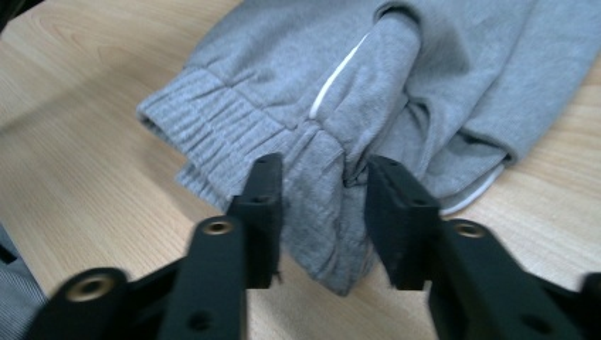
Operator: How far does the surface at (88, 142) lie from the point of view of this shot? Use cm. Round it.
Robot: ~22 cm
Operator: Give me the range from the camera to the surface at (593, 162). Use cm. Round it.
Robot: ~14 cm
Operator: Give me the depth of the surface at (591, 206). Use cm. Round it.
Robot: ~13 cm
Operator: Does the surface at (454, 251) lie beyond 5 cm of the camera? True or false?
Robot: true
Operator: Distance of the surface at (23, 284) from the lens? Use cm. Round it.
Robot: ~16 cm
